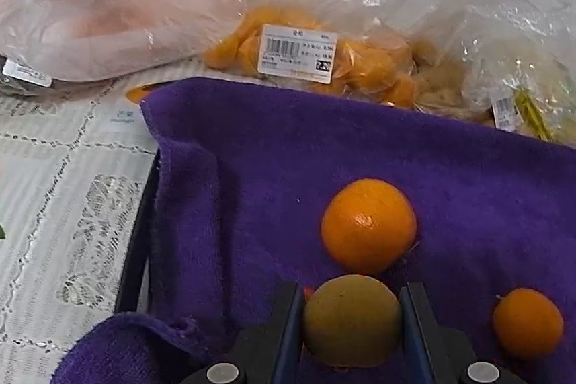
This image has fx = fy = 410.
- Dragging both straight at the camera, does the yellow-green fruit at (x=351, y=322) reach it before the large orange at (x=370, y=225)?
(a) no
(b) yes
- b
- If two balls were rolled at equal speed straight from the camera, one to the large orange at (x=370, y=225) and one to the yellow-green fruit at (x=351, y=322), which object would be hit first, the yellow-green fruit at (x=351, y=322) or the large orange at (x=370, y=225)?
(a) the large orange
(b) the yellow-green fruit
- b
